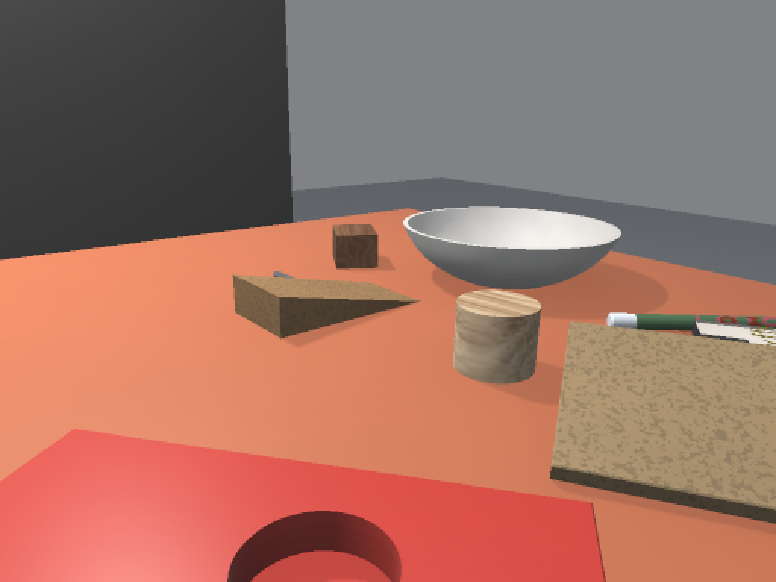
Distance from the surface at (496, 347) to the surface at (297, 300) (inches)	4 inches
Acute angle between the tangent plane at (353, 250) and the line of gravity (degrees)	0 deg
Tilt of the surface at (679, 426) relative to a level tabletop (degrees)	16 deg
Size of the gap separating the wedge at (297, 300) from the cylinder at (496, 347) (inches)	3 inches
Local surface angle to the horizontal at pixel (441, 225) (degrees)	57 deg
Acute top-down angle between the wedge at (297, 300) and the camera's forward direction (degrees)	49 deg
